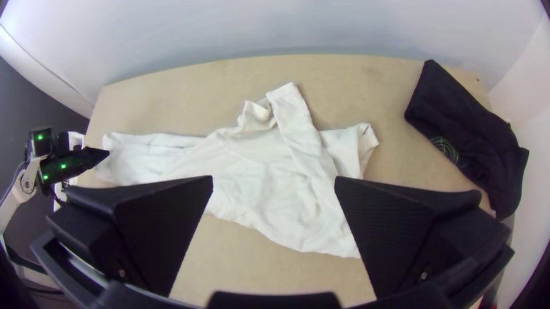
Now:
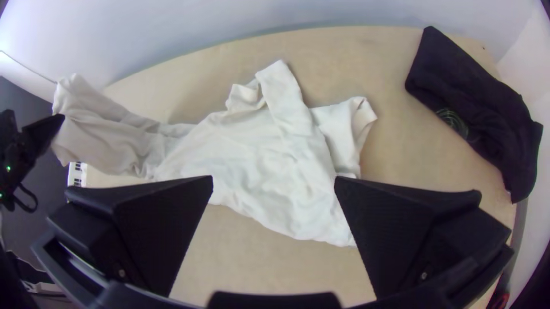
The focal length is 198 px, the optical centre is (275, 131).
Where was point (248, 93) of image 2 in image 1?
[261, 112]
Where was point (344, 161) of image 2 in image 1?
hidden
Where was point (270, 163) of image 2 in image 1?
[279, 180]
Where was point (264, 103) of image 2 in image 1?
[275, 123]
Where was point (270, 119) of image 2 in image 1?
[280, 139]
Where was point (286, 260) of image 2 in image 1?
[290, 271]
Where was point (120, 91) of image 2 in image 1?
[119, 93]
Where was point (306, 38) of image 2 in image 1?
[315, 62]
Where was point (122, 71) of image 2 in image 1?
[123, 72]
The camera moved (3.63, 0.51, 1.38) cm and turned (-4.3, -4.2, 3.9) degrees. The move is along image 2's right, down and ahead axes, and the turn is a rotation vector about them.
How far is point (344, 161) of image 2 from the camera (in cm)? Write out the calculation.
Same point in image 1: hidden, so can't triangulate
Estimated depth ≈ 21.6 cm
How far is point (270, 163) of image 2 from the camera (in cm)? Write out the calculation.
Same point in image 1: (279, 180)
Lens distortion: small
Without the rotation = (279, 180) rotated by (4.3, 4.2, -3.9) degrees = (296, 164)
Shift in x = 296 − 270 = 26 px
Pixels from centre = 296 − 275 = 21 px
Depth = (focal length × move right − pixels from centre × move ahead) ÷ shift = (198 × 3.63 − 21 × 1.38) ÷ 26 = (718.74 − 28.98) ÷ 26 = 689.76 ÷ 26 = 26.5 cm
